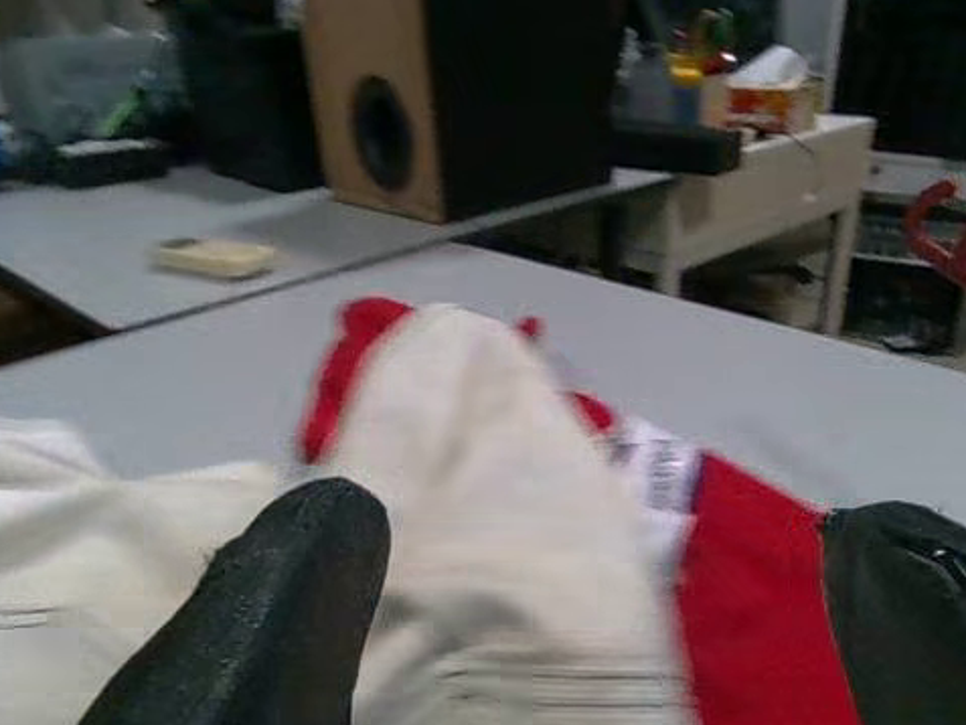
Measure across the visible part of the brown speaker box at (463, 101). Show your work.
True size: about 33.8 cm
Endpoints: (314, 101), (608, 101)
Apparent size = 608 - 314 = 294 px
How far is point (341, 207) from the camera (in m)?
0.955
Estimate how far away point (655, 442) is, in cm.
33.6
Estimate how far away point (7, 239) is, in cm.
88.7
